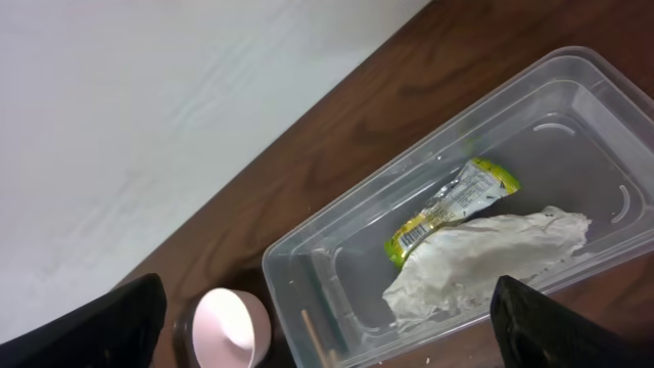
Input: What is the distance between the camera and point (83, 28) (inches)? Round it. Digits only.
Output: 10
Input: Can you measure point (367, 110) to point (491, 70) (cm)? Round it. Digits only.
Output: 14
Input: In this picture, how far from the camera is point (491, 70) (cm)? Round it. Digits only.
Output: 33
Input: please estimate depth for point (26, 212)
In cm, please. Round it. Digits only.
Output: 40
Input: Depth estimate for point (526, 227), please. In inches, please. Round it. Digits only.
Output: 11
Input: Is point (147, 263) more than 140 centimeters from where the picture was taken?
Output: No.
